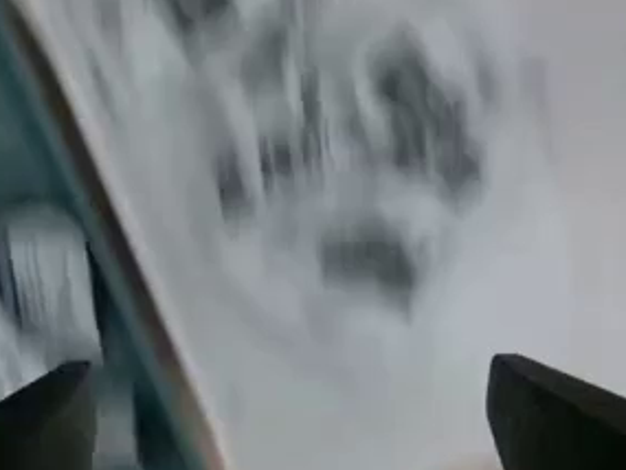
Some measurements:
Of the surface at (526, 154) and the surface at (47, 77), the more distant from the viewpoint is the surface at (526, 154).
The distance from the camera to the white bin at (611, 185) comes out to 25 cm.
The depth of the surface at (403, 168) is 22 cm.
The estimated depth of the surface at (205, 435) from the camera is 23 cm.
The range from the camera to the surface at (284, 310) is 22 cm.
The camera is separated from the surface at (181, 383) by 22 cm.
